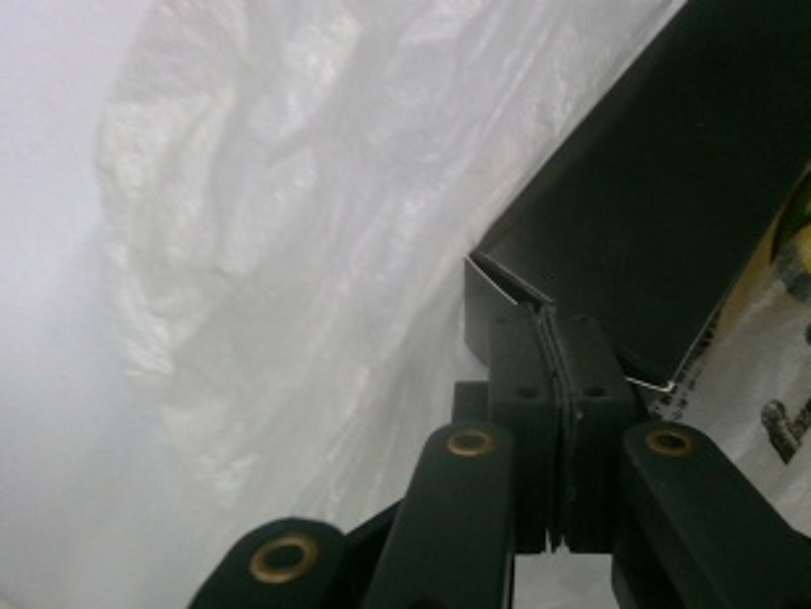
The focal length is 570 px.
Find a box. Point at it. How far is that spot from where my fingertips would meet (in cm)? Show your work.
Where the fingertips would meet: at (531, 353), depth: about 11.4 cm
Box: at (699, 169), depth: about 11.3 cm
Ahead = object depth - fingertip depth = 11.3 - 11.4 = -0.1 cm
Right of the fingertips: about 3.3 cm
Down from the fingertips: about -3.6 cm
Total distance = sqrt(ahead^2 + right^2 + down^2) = sqrt((-0.1)^2 + 3.3^2 + (-3.6)^2) = 4.9 cm
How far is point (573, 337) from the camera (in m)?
0.090
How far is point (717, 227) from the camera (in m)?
0.105
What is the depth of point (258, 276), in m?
0.179
